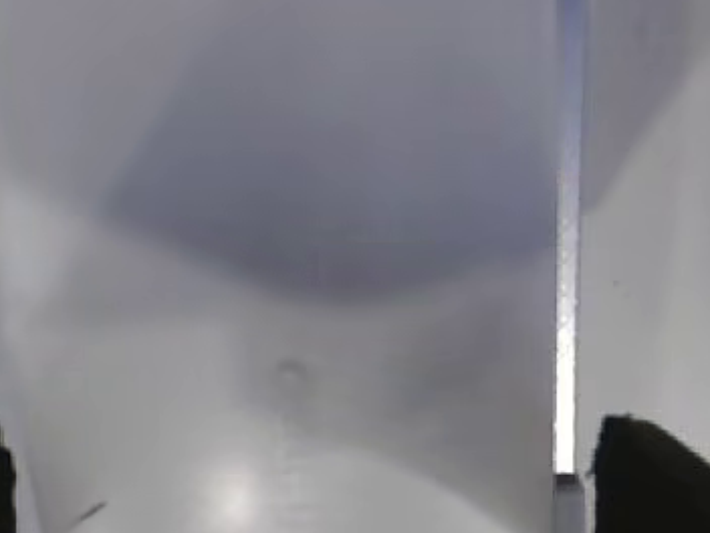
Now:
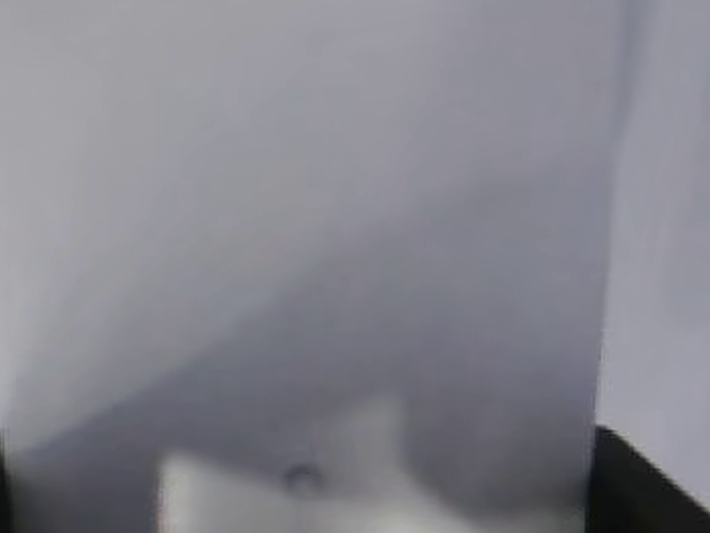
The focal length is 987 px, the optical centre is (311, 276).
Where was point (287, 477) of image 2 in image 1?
moved
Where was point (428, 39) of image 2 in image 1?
out of view
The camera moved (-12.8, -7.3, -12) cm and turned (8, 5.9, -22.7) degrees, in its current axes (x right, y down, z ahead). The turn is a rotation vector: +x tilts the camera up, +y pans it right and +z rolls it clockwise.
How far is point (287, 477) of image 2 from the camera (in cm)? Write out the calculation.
In image 1: it moved, so can't triangulate
Depth by eye ≈ 10.2 cm
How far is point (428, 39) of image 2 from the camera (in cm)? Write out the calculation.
In image 1: out of view, so can't triangulate
Depth by eye ≈ 9.2 cm
